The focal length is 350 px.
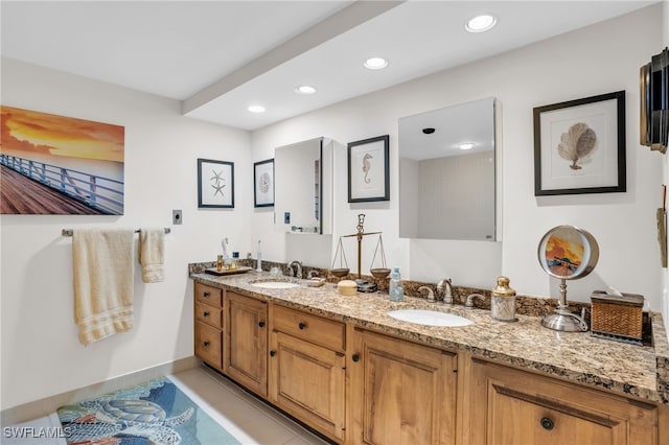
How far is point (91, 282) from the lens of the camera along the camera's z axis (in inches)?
98.7

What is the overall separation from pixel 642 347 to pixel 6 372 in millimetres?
3443

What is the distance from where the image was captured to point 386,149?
240cm

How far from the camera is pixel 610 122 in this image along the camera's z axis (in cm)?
158

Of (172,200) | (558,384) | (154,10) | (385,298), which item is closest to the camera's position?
(558,384)

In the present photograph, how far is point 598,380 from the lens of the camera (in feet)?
3.56

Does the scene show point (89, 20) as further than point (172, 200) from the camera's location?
No

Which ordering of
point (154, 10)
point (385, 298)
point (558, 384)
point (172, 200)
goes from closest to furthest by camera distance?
1. point (558, 384)
2. point (154, 10)
3. point (385, 298)
4. point (172, 200)

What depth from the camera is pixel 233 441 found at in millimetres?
2088

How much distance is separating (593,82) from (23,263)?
346cm

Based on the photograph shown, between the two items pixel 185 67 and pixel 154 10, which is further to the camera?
pixel 185 67

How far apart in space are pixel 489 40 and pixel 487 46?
0.06 meters

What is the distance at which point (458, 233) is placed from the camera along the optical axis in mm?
2012

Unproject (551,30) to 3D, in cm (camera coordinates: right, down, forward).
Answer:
(104, -92, 169)

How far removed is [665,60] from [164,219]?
3.12 metres

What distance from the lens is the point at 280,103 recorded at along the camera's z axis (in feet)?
9.12

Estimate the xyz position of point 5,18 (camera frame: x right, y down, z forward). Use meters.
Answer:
(-1.70, -1.06, 1.83)

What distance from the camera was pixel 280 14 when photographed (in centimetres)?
180

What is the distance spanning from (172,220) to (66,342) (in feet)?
3.71

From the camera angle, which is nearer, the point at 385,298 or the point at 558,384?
the point at 558,384

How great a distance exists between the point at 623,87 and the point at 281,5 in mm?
1624

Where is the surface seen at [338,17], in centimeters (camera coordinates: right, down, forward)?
(2, -103, 177)

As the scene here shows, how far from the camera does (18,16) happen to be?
181 centimetres
